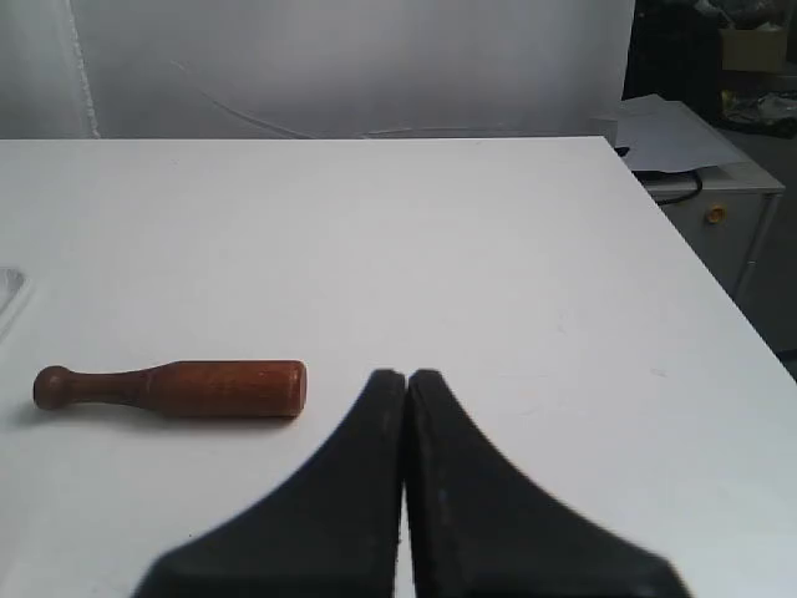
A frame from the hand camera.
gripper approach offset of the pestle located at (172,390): 7.6 inches
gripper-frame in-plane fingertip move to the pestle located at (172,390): Left: 4.8 inches; down: 4.0 inches
